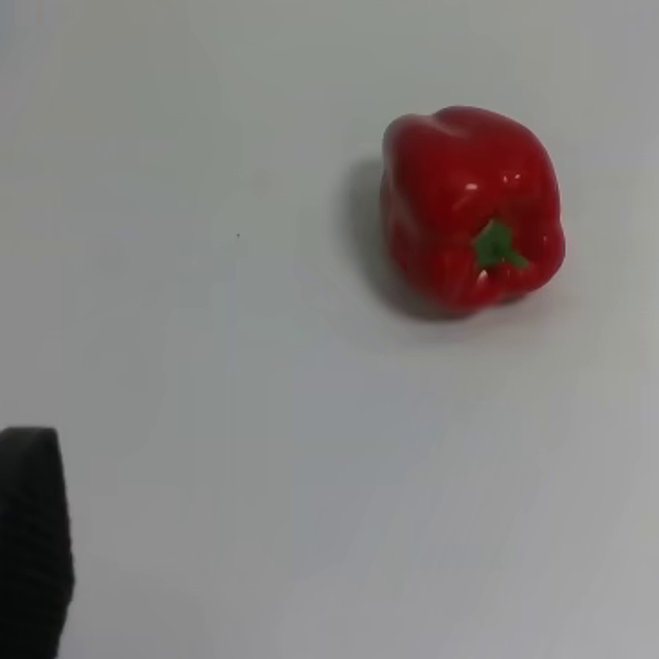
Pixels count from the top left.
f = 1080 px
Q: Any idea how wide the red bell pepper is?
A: 75 millimetres or so.
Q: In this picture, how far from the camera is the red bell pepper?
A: Roughly 429 millimetres from the viewpoint.
